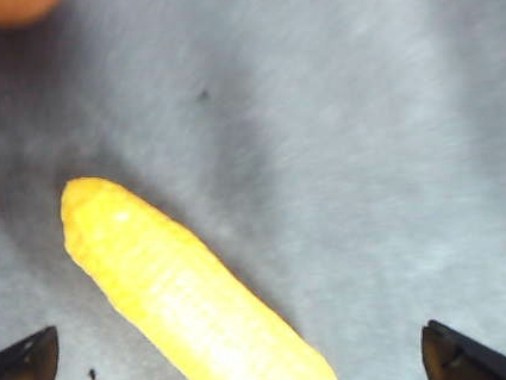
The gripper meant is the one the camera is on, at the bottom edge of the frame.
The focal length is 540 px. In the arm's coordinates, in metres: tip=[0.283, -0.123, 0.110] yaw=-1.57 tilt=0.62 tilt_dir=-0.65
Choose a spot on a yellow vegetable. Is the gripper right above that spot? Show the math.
Yellow vegetable: at (204, 313)
Spot straight below the gripper: (166, 342)
Offset right in the picture ≈ 0.011 m
Offset up in the picture ≈ 0.009 m
Picture right, in the arm's axes = (cos(yaw), sin(yaw)) = (cos(-1.57), sin(-1.57)) = (0.001, -1.000)
Picture up, in the arm's axes = (-sin(yaw), cos(yaw)) = (1.000, 0.001)
Move = offset right × picture right + offset up × picture up = 0.011 × (0.001, -1.000) + 0.009 × (1.000, 0.001) = (0.009, -0.011) m
Goal = tip + move = (0.283, -0.123) + (0.009, -0.011) = (0.292, -0.134) m
Distance to move = √(0.009² + (-0.011)²) = 0.014 m
Lined up (within 0.02 m)? 0.014 < 0.02, so yes
